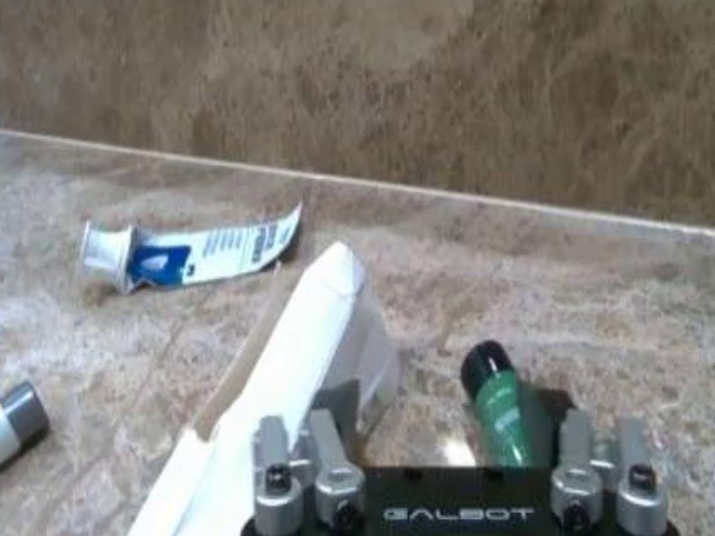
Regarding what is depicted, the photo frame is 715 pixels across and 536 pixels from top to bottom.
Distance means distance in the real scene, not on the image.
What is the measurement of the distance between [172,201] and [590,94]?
337 mm

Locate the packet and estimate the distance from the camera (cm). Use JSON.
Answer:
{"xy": [278, 361], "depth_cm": 22.8}

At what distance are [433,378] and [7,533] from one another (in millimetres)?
200

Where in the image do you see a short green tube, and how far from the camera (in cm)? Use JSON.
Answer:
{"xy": [502, 404], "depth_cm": 22.3}

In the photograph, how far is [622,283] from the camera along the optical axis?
0.972 ft

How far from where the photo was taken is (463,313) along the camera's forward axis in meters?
0.31

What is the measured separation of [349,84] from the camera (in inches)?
15.95

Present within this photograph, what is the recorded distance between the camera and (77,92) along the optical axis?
1.907 ft

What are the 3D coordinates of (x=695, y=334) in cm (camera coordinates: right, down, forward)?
(17.0, 2.6, 25.9)

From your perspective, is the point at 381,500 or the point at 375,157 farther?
the point at 375,157

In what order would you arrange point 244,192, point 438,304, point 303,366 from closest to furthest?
point 303,366, point 438,304, point 244,192

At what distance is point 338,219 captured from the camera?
0.40 meters

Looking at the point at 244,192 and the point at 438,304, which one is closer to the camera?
the point at 438,304

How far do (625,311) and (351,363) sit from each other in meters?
0.15

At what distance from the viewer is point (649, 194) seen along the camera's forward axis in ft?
1.05

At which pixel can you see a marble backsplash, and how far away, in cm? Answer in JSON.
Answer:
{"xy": [540, 84], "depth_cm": 33.0}

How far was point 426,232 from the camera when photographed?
368 mm

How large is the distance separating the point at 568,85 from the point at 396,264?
0.14 m

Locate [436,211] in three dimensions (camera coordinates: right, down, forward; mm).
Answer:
(57, -30, 383)

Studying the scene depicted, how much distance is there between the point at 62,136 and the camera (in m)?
0.63
